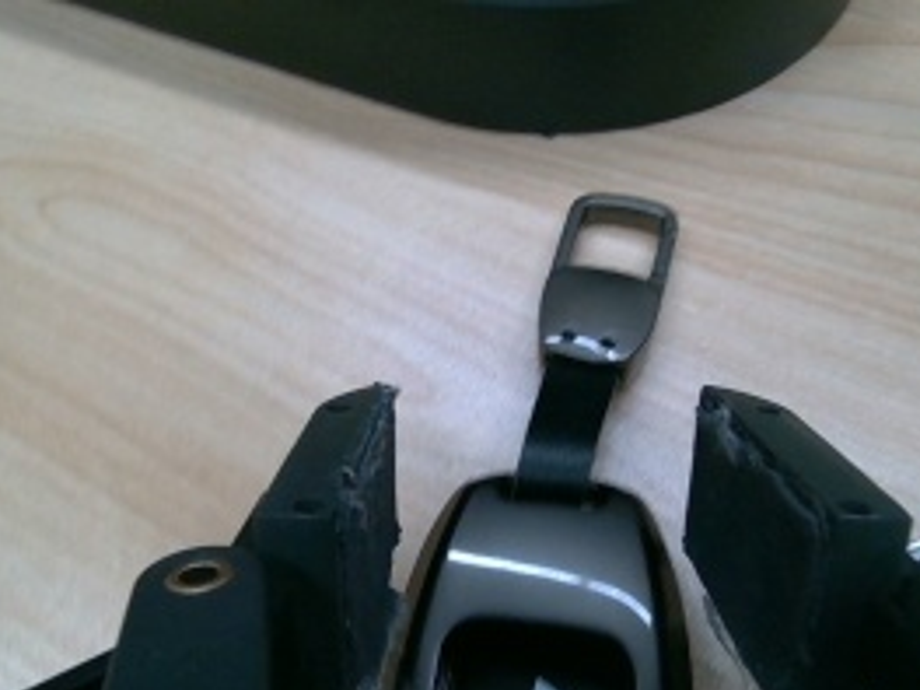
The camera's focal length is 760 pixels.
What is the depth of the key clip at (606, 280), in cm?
12.7
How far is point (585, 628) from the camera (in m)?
0.086
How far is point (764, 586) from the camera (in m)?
0.079
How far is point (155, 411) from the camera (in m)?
0.140
